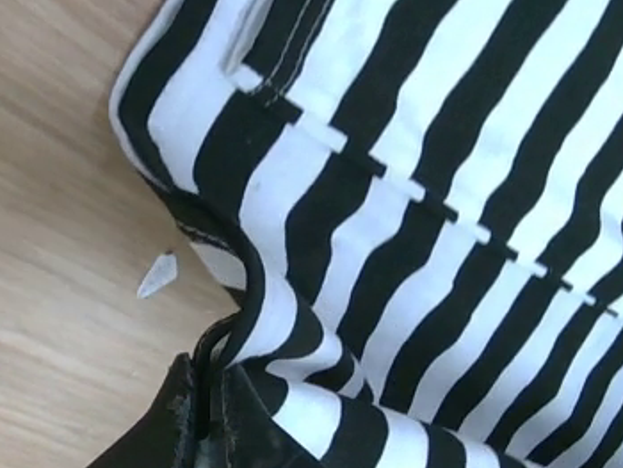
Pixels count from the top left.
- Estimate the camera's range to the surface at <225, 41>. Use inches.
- roughly 7.7in
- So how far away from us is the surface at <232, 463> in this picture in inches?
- roughly 3.5in
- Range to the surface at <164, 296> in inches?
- roughly 8.3in
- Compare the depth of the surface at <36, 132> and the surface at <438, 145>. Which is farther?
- the surface at <438, 145>
